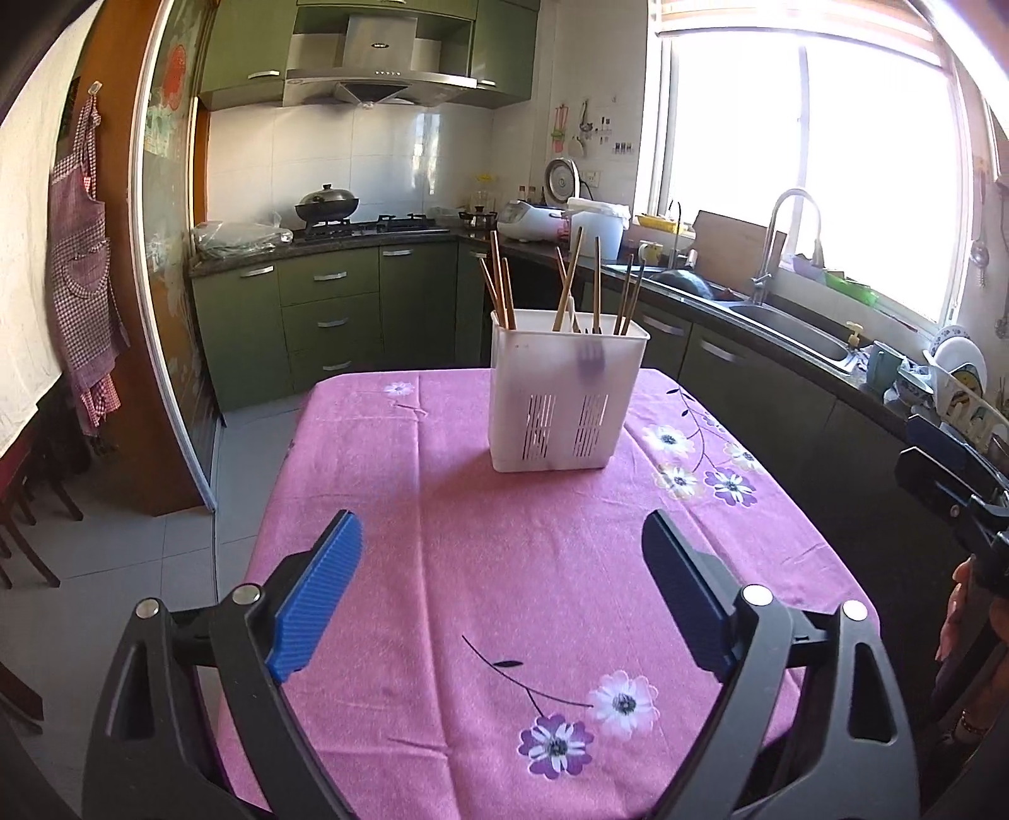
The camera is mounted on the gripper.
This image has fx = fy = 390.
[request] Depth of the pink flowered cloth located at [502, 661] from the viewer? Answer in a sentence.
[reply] The pink flowered cloth located at [502, 661] sits 23.0 centimeters from the camera.
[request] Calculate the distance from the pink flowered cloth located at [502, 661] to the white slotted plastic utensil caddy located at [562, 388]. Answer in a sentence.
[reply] The actual distance between the pink flowered cloth located at [502, 661] and the white slotted plastic utensil caddy located at [562, 388] is close to 23.8 centimeters.
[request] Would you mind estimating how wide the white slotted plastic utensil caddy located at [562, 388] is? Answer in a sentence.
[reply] Measured across, the white slotted plastic utensil caddy located at [562, 388] comes to 13.9 centimeters.
